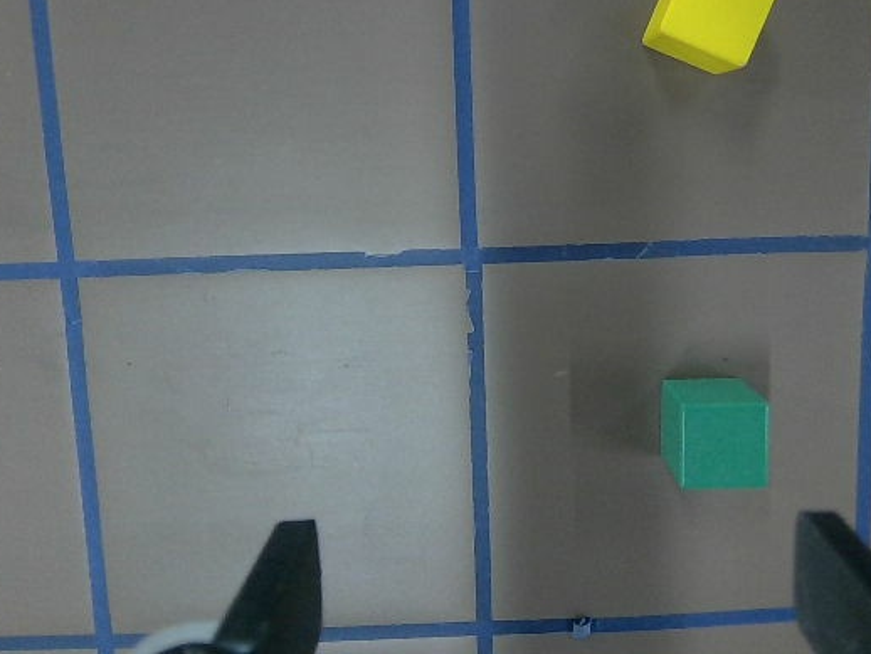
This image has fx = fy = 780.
the green block @ [715, 419] aperture needed (centimeters) = 6.1
distance camera to the green block @ [715, 419] (centimeters) = 42.7
